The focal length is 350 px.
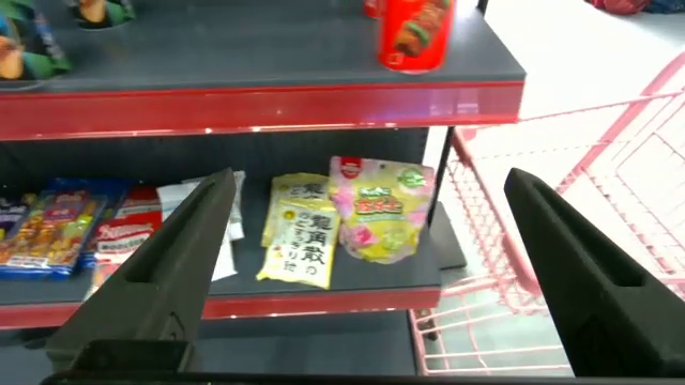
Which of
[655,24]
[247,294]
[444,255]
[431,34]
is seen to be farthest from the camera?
[655,24]

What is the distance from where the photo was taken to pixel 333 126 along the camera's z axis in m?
0.338

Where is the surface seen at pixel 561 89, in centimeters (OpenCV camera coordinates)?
(136.7, -64.2, 217.4)

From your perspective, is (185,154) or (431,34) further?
(185,154)

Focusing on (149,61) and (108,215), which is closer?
(149,61)

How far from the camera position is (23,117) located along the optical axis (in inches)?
12.72

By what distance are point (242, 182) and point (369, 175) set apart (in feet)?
1.137

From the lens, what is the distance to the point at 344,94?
32.7 centimetres

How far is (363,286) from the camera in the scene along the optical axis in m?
0.647

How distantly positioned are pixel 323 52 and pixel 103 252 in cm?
58.9

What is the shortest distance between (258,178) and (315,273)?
0.292 meters

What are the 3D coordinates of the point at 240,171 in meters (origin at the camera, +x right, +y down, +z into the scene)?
(-0.230, -0.048, 0.806)

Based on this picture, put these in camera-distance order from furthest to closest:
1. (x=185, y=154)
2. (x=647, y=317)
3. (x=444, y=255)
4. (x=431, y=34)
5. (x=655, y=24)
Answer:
(x=655, y=24)
(x=444, y=255)
(x=185, y=154)
(x=431, y=34)
(x=647, y=317)

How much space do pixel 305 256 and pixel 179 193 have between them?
11.77 inches

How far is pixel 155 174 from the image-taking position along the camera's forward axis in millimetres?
805

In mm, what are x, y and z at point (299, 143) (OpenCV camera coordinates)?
(-90, -106, 766)

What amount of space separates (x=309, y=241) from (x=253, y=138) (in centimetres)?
25.6

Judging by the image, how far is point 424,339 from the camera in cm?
103.8

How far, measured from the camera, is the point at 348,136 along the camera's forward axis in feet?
2.487

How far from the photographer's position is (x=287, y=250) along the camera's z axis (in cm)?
66.6

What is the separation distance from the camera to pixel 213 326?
3.288 feet

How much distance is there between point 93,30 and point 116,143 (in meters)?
0.391

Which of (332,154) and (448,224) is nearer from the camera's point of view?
(332,154)
